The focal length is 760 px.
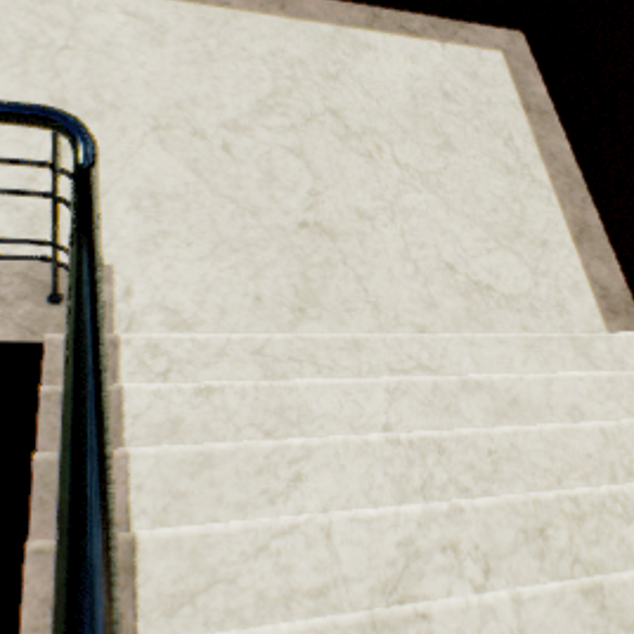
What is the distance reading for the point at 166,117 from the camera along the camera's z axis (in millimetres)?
3476

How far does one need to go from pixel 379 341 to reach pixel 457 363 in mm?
333

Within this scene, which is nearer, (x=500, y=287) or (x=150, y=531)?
(x=150, y=531)

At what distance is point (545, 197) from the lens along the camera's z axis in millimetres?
3907

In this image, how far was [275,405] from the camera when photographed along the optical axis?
8.27ft

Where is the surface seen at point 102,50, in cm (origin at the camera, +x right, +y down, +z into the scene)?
(-100, -126, 357)

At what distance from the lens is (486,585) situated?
2.03 m

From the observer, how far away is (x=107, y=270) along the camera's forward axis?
118 inches

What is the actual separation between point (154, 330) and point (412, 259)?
121 centimetres

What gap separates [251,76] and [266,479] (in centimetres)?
228

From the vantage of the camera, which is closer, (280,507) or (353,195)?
(280,507)

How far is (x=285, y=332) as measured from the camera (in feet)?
10.1

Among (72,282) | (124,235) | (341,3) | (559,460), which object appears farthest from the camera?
(341,3)

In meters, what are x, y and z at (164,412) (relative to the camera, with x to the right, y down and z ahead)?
(-0.46, 0.29, 2.41)

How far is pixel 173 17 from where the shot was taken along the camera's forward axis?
3.82 m

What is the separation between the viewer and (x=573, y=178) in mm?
4049

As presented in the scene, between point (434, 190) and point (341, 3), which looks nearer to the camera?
point (434, 190)

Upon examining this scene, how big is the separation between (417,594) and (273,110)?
2475 millimetres

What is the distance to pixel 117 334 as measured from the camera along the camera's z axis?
8.83ft

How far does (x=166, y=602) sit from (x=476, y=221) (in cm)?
245

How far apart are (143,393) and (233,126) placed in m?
1.61

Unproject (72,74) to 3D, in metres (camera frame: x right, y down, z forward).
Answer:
(-1.10, -1.11, 3.45)

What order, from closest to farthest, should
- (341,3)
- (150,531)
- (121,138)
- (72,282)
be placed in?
1. (72,282)
2. (150,531)
3. (121,138)
4. (341,3)
